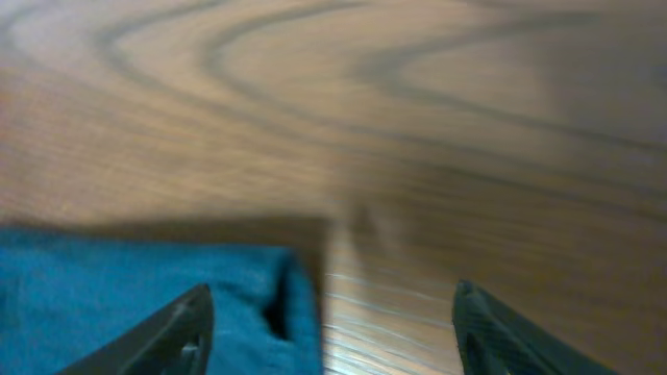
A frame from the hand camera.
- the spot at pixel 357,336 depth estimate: 15 cm
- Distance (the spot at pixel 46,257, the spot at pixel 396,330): 21 cm
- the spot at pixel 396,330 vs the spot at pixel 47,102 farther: the spot at pixel 47,102
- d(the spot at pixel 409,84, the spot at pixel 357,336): 12 cm
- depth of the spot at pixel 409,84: 17 cm
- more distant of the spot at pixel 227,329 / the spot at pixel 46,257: the spot at pixel 46,257
